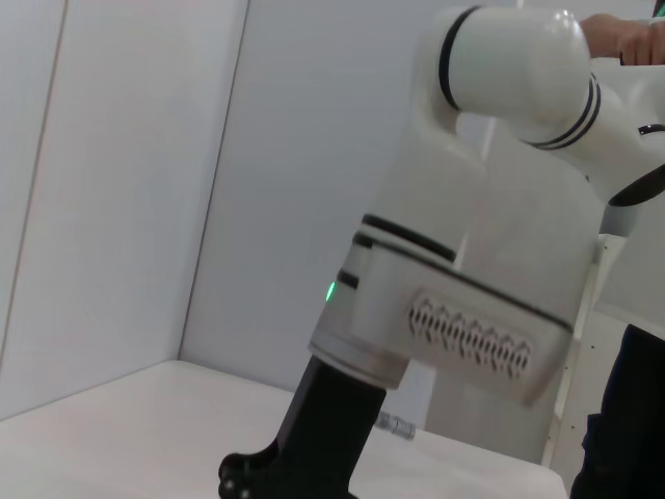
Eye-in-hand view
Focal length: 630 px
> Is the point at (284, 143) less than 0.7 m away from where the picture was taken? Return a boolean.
False
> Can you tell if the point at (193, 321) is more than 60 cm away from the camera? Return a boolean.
True
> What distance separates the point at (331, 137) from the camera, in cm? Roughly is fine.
95 cm
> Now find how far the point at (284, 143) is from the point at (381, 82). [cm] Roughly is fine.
17 cm
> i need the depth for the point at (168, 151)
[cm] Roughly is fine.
84 cm
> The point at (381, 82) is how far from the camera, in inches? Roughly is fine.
36 in
